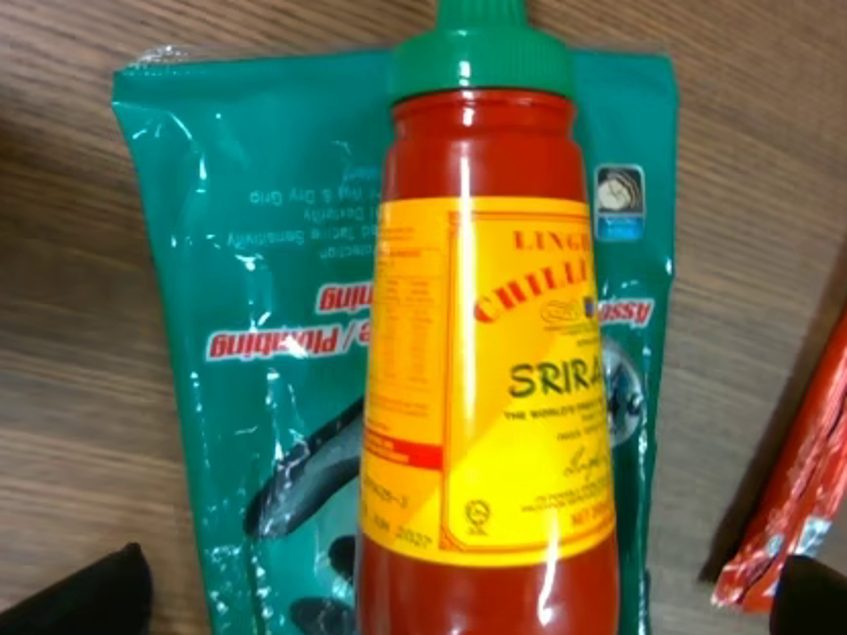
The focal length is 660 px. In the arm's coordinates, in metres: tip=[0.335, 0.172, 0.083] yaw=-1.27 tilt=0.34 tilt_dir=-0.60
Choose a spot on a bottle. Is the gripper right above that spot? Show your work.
Bottle: at (488, 546)
Going straight down, the gripper lands at: (409, 480)
Error right in the picture: about 0.014 m
Error up in the picture: about -0.012 m
Picture right, in the arm's axes = (cos(yaw), sin(yaw)) = (cos(-1.27), sin(-1.27)) = (0.296, -0.955)
Picture up, in the arm's axes = (-sin(yaw), cos(yaw)) = (0.955, 0.296)
Move = error right * picture right + error up * picture up = 0.014 * (0.296, -0.955) + (-0.012) * (0.955, 0.296) = (-0.007, -0.017) m
Goal = tip + move = (0.335, 0.172) + (-0.007, -0.017) = (0.328, 0.155) m
Distance to move = sqrt((-0.007)^2 + (-0.017)^2) = 0.018 m
Lined up (within 0.02 m)? 0.018 < 0.02, so yes
